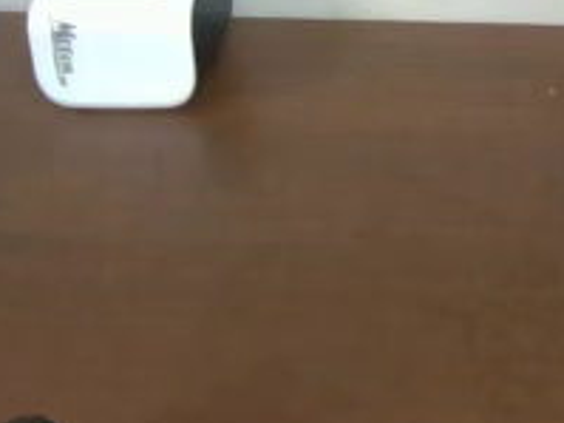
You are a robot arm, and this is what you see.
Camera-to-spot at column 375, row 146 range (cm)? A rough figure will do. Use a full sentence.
The depth of the spot at column 375, row 146 is 50 cm.
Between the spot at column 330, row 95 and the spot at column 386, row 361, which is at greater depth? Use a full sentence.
As for the spot at column 330, row 95 and the spot at column 386, row 361, the farther away is the spot at column 330, row 95.
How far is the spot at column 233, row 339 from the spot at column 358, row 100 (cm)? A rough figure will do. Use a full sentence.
The spot at column 233, row 339 and the spot at column 358, row 100 sit about 20 cm from each other.
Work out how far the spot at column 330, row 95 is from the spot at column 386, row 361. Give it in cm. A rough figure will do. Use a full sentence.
From the spot at column 330, row 95 to the spot at column 386, row 361 it is 23 cm.
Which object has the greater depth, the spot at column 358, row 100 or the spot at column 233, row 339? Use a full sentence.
Of the spot at column 358, row 100 and the spot at column 233, row 339, the more distant from the viewpoint is the spot at column 358, row 100.
